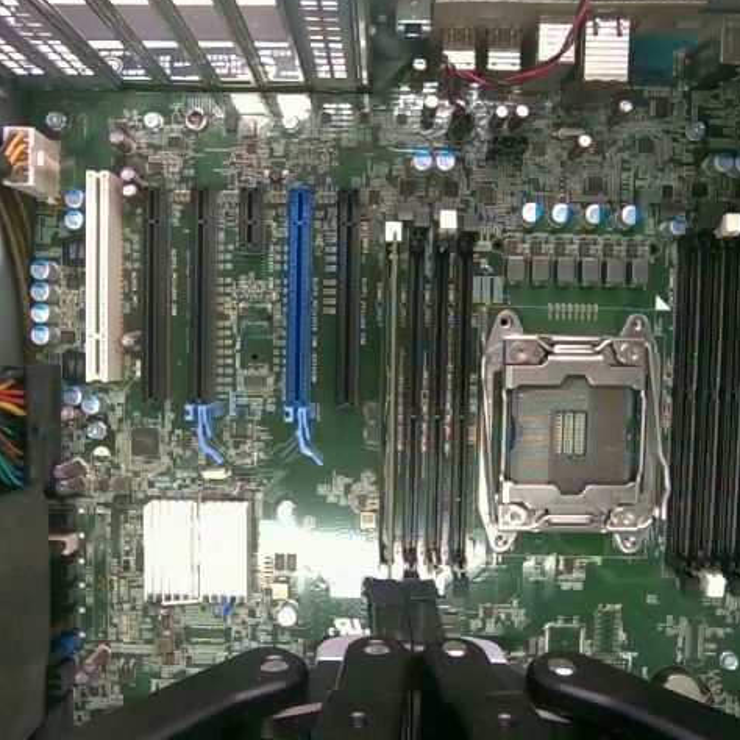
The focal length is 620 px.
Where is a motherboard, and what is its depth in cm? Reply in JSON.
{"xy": [381, 337], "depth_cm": 26.2}
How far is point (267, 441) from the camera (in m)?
0.265
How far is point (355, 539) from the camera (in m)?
0.266
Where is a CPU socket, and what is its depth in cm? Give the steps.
Pixel: (569, 450)
Edge pixels: (570, 529), (572, 335)
Size in the image = √((572 - 570)² + (529 - 335)²) = 194 px
Physical size ≈ 8.2 cm
Distance from the camera = focal length × physical size / size in the image = 620 × 8.2 / 194 = 26.2 cm
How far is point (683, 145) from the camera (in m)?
0.259
